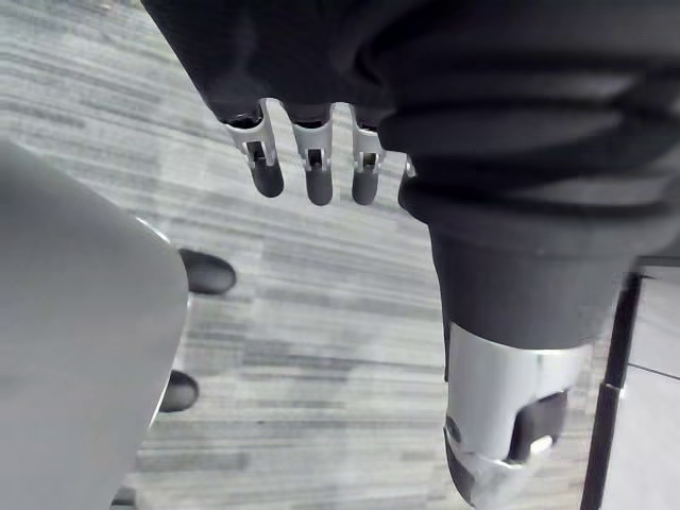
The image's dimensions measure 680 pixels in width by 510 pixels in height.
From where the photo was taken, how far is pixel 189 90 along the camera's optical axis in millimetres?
526

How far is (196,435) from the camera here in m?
0.564

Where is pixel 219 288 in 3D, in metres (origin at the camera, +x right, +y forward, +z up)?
(-0.223, 0.550, -0.040)

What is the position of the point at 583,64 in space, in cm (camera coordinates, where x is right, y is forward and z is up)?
(3.2, 4.4, 2.7)

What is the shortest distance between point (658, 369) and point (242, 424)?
1055 millimetres

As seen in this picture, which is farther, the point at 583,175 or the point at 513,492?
the point at 513,492

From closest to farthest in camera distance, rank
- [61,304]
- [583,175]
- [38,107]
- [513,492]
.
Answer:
1. [583,175]
2. [513,492]
3. [61,304]
4. [38,107]

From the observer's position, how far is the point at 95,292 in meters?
0.122

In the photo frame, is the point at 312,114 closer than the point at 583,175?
No

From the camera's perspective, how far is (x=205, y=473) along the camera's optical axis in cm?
57.3

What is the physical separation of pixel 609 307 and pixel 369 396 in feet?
2.193

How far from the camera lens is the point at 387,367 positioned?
0.689m

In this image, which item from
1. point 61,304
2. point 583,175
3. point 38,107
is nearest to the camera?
point 583,175

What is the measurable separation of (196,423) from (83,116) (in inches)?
20.53

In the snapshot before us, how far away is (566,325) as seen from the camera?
0.215 feet

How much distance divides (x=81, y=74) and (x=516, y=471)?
0.681 metres

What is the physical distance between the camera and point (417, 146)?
62 mm

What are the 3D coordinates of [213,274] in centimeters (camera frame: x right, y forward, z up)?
(-22.9, 54.0, -1.6)

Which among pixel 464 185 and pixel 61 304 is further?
pixel 61 304

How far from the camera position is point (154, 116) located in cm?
51.1

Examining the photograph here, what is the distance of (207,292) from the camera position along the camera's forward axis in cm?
54.8

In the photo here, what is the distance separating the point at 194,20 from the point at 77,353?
0.385 feet

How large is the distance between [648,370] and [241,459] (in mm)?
1054
